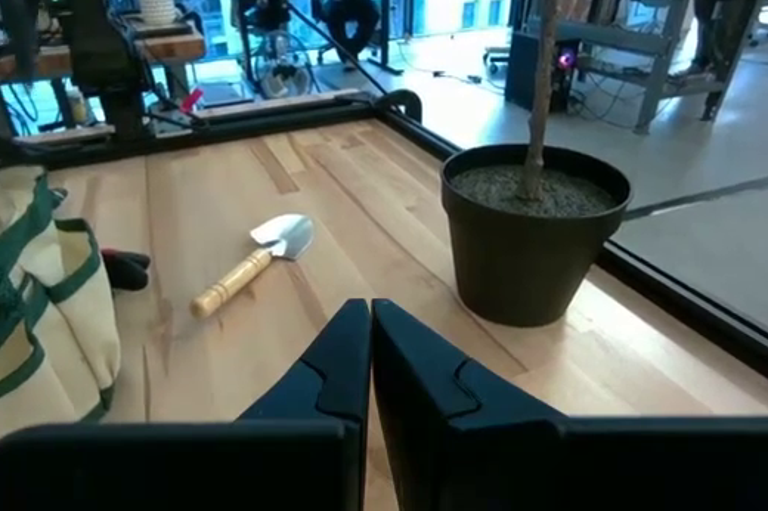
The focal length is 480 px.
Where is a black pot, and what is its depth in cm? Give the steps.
Position in the image: (522, 254)
Opposite edges: (451, 235), (610, 235)
Apparent size = 610 − 451 = 159 px
True size ≈ 9.8 cm
Depth = focal length × true size / apparent size = 480 × 9.8 / 159 = 29.6 cm
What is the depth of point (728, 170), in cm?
243.0
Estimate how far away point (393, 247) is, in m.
0.436
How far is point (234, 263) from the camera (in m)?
0.423
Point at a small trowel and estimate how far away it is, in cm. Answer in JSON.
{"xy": [282, 235], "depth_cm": 43.1}
